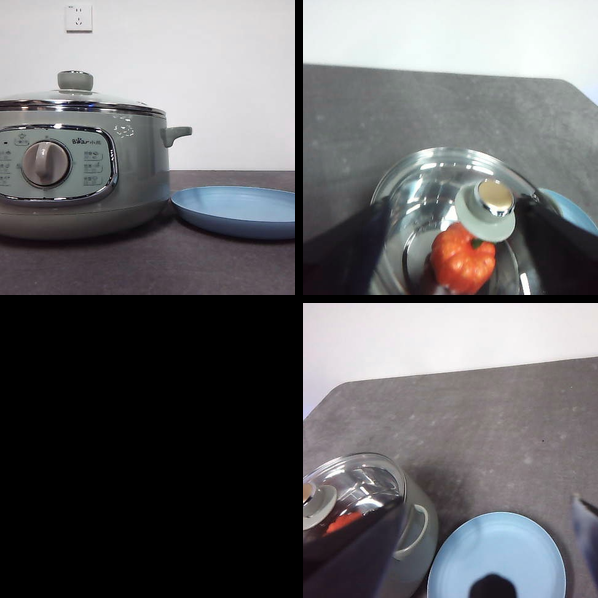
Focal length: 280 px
<question>How big is the gap between the gripper tips and the steamer at 419,539 (m)?</question>
<answer>0.248</answer>
<question>how much sideways and how much vertical for the gripper to target the plate at 515,548
Report lengths in m.</question>
<answer>0.042 to the right / 0.227 down</answer>
<question>Compute the distance along the gripper's forward axis from the finger tips to the plate at 515,548. Report lengths in m.</question>
<answer>0.231</answer>
